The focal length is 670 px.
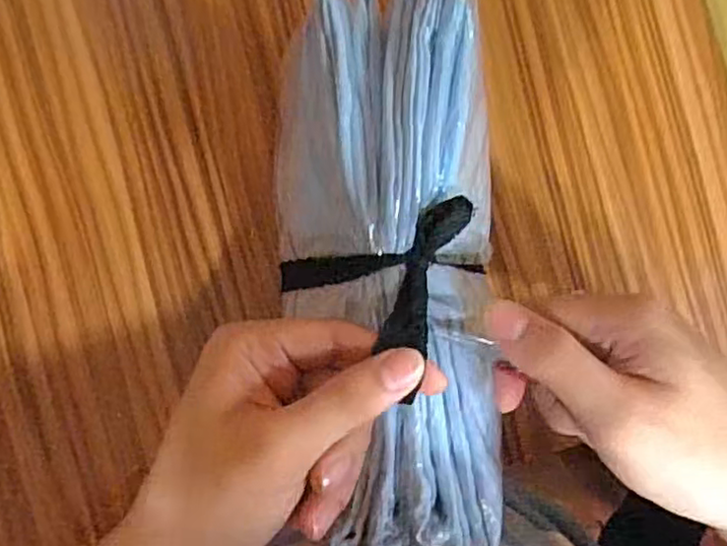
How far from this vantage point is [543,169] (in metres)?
0.512

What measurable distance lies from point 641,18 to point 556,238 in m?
0.190

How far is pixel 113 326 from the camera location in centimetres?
47.4

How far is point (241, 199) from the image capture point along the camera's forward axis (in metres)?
0.488

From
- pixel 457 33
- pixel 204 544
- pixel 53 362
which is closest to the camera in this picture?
pixel 204 544

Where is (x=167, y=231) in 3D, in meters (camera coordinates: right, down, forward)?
(-0.136, -0.029, 0.482)

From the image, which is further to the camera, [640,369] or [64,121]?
[64,121]

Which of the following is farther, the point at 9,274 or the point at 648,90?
the point at 648,90

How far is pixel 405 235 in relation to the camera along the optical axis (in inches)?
11.51

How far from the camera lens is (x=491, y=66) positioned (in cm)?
50.8

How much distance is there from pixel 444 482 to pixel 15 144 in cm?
37.3

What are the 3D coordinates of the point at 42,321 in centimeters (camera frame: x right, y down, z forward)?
(-21.6, 3.3, 46.9)

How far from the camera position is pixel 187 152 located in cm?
48.7

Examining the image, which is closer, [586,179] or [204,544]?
[204,544]

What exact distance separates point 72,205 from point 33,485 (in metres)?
0.190

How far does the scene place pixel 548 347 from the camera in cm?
25.0

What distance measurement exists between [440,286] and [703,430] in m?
0.119

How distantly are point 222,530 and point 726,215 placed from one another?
460 mm

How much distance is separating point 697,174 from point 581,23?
151mm

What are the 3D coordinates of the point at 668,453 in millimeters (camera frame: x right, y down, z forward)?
(107, 63, 229)

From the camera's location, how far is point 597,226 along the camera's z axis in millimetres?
513

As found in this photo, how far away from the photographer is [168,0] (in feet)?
1.608

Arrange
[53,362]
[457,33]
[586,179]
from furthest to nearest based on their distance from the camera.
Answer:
[586,179], [53,362], [457,33]
